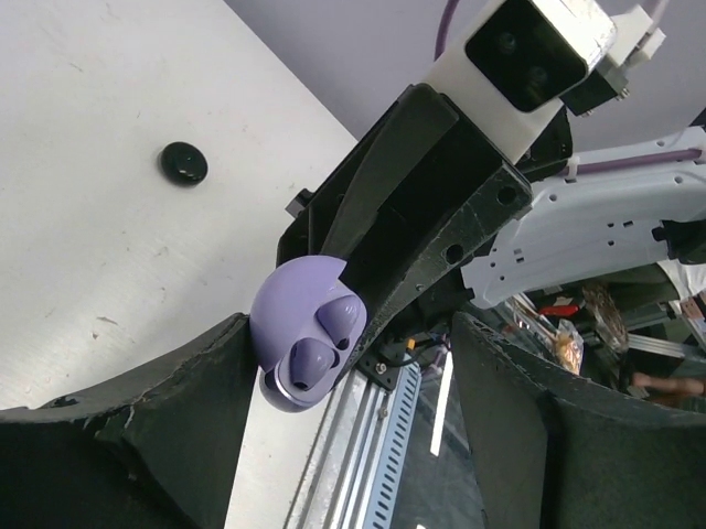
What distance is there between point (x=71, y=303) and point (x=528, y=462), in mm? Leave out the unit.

373

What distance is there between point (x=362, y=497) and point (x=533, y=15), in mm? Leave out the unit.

468

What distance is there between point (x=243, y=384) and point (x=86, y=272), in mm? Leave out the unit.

304

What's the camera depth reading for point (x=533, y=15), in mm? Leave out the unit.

153

